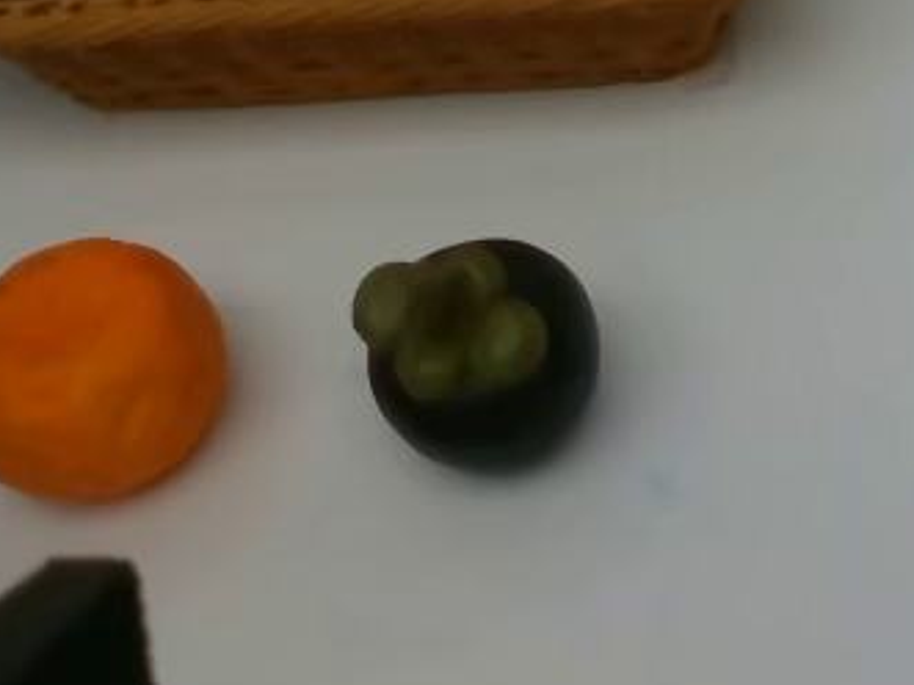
lateral correction for the orange-tan basket near (x=354, y=15) ... left
lateral correction for the mangosteen near (x=481, y=349) ... left
fingertip approach distance the mangosteen near (x=481, y=349) ... 276 millimeters
